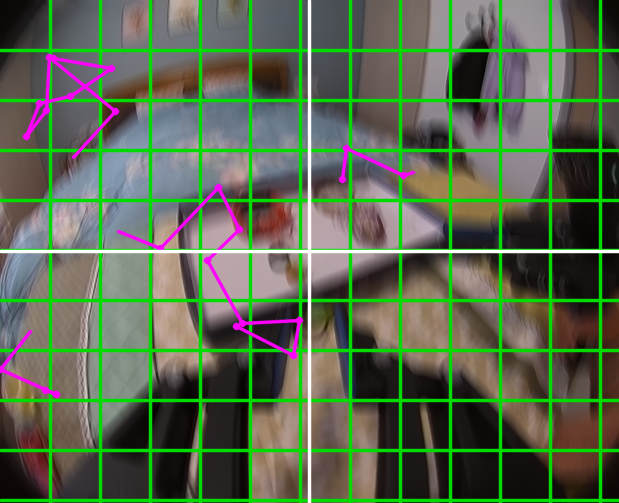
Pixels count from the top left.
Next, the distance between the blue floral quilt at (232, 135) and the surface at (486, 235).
37.2 in
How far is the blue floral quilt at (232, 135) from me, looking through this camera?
33.3 in
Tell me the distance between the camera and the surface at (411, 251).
8.8 in
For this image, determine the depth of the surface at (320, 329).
7.3 in
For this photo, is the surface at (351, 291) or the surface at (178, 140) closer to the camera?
the surface at (351, 291)
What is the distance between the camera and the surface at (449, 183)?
16.9 in
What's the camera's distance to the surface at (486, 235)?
6.2 in
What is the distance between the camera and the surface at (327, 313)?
4.7 in
